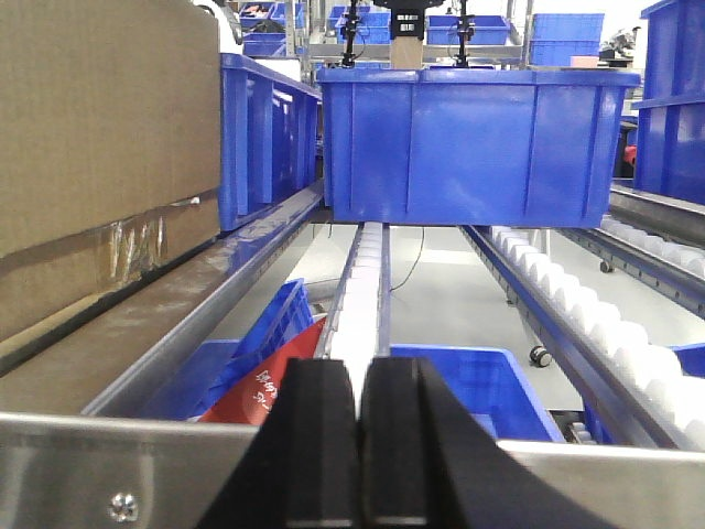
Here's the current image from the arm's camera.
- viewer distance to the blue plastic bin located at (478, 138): 61.2 centimeters
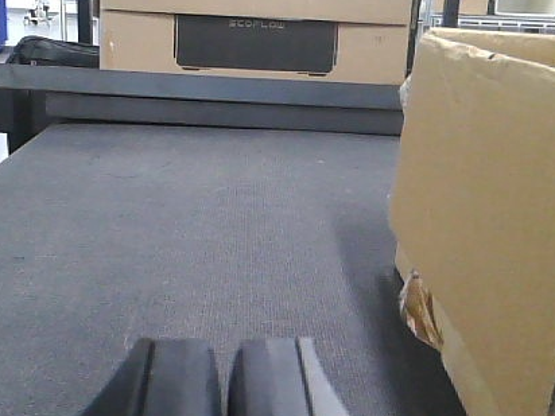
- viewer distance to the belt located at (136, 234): 61.8 centimeters
